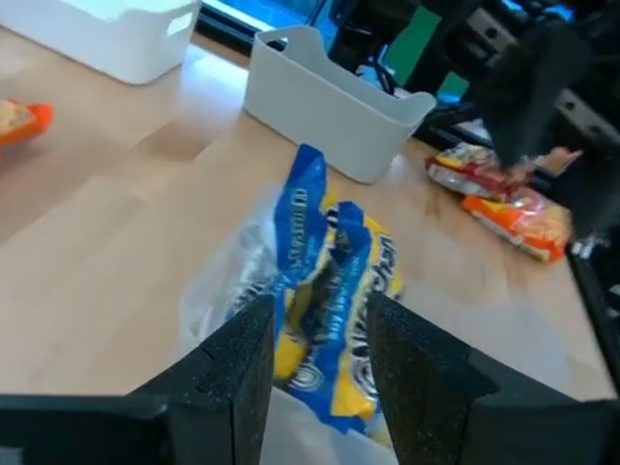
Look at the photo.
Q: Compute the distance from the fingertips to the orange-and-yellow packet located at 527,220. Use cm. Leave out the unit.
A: 44.7
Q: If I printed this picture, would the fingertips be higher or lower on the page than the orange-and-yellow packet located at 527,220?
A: lower
